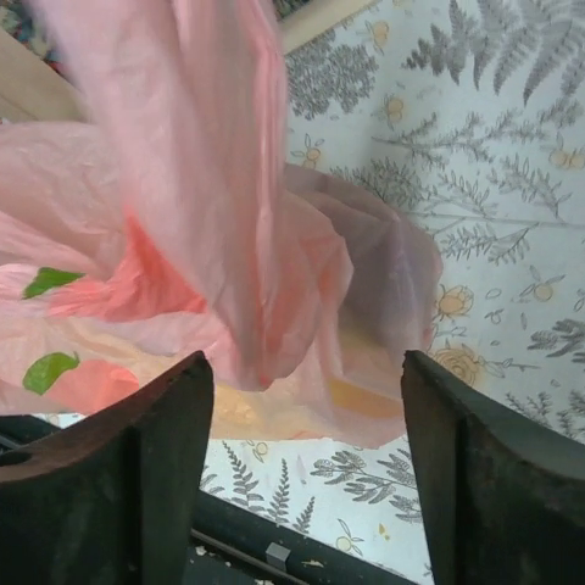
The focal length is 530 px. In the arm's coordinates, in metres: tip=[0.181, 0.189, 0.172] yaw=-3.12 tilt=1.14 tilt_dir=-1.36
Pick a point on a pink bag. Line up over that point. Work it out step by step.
Pink bag: at (55, 252)
Going straight down, the gripper lands at: (421, 391)
Error right in the picture ≈ -0.093 m
Error up in the picture ≈ 0.042 m
Picture right, in the arm's axes = (cos(yaw), sin(yaw)) = (cos(-3.12), sin(-3.12)) = (-1.000, -0.022)
Picture up, in the arm's axes = (-sin(yaw), cos(yaw)) = (0.022, -1.000)
Move = error right · picture right + error up · picture up = -0.093 · (-1.000, -0.022) + 0.042 · (0.022, -1.000) = (0.094, -0.040) m
New position = tip + move = (0.181, 0.189) + (0.094, -0.040) = (0.275, 0.149) m
Distance to move = √(0.094² + (-0.040)²) = 0.102 m
Already lined up (within 0.02 m)? 0.102 ≥ 0.02, so no
